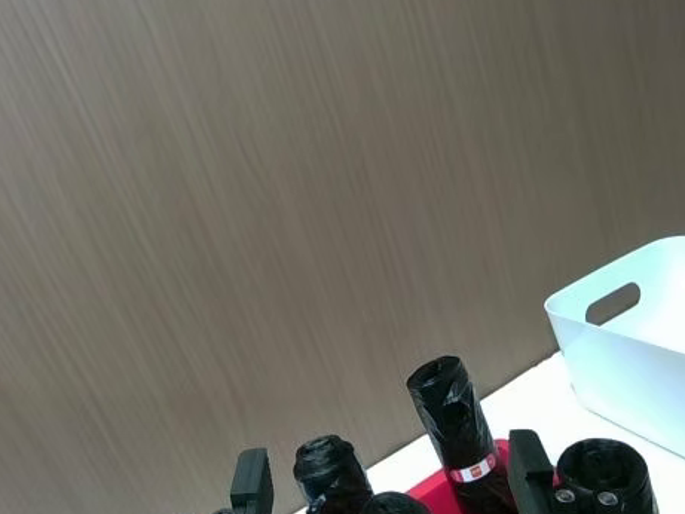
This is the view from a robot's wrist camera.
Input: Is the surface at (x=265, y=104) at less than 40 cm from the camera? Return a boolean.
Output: false
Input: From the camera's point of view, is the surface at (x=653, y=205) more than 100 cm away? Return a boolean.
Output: false
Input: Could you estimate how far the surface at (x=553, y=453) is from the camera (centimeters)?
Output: about 53.1 cm
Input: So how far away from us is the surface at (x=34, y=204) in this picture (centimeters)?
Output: about 46.3 cm
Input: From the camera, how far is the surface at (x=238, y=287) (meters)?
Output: about 0.534 m
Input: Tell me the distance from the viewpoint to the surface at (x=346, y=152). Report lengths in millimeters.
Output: about 559 mm
